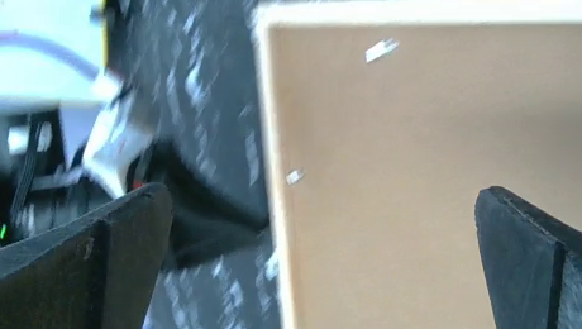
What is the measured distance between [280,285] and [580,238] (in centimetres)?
43.2

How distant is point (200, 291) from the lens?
663mm

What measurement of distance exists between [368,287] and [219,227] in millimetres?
142

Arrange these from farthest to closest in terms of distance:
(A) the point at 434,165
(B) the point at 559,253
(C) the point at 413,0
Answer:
(A) the point at 434,165 → (C) the point at 413,0 → (B) the point at 559,253

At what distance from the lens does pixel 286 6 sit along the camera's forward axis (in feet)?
1.318

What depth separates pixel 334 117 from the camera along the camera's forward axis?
39.1 cm

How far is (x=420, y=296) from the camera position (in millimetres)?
362

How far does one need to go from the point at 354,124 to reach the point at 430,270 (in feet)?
0.357

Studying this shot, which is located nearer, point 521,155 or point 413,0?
point 521,155

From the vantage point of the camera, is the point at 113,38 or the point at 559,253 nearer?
the point at 559,253

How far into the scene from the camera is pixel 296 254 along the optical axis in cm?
46.7

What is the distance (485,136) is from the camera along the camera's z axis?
11.63 inches

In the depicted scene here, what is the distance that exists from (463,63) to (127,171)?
26.4 cm

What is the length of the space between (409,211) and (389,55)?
0.334 ft

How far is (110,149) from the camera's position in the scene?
0.409 metres

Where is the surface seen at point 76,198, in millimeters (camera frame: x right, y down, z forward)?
(-165, 25, 448)

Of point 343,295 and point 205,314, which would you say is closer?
point 343,295

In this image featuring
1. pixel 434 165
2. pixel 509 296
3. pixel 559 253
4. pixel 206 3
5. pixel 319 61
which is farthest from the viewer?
pixel 206 3

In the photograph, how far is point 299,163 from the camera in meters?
0.437

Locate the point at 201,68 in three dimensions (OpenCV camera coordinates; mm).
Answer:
(-85, -93, 537)

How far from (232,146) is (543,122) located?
318mm

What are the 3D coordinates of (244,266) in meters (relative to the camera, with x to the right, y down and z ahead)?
(-0.044, 0.101, 0.560)

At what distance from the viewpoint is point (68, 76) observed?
0.691 m
